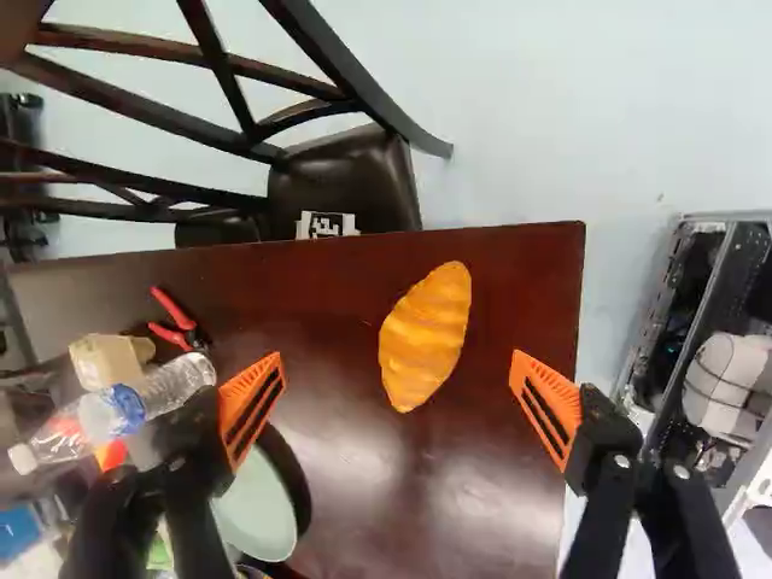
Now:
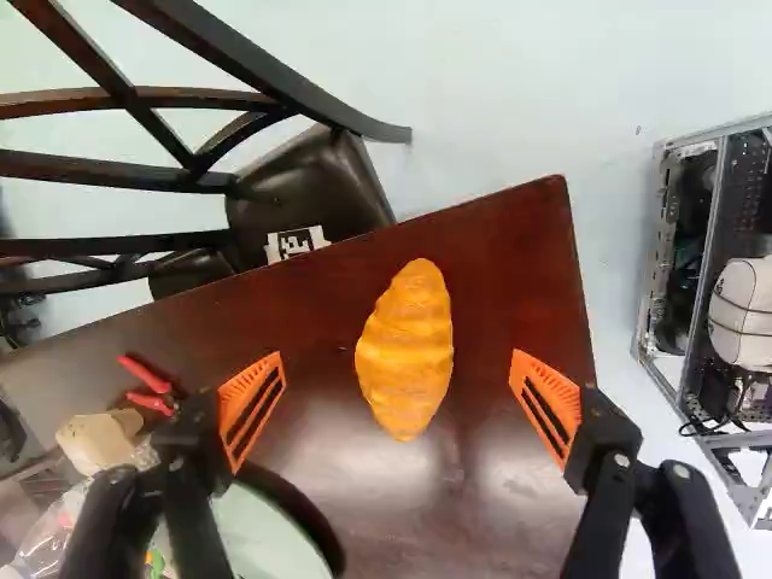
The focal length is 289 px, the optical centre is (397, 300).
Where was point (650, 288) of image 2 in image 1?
[639, 344]
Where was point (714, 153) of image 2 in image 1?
[722, 234]
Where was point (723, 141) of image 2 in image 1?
[732, 225]
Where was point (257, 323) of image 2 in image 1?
[294, 286]
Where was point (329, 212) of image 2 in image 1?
[364, 205]
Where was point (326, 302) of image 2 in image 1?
[362, 280]
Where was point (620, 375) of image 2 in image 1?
hidden
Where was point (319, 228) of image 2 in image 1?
[352, 216]
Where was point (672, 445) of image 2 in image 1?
hidden
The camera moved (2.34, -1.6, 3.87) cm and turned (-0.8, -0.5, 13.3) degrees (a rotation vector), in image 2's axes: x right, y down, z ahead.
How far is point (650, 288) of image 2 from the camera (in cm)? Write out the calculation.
In image 1: (639, 344)
Lens distortion: small
Corrected for the turn = (639, 344) rotated by (0.8, 0.5, -13.3) degrees = (646, 283)
Shift in y = 283 − 288 = -5 px, too small to triangulate
Depth by eye ≈ 71.8 cm
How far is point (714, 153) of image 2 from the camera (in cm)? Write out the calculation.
In image 1: (722, 234)
Lens distortion: too large to triangulate
Depth by eye ≈ 55.8 cm
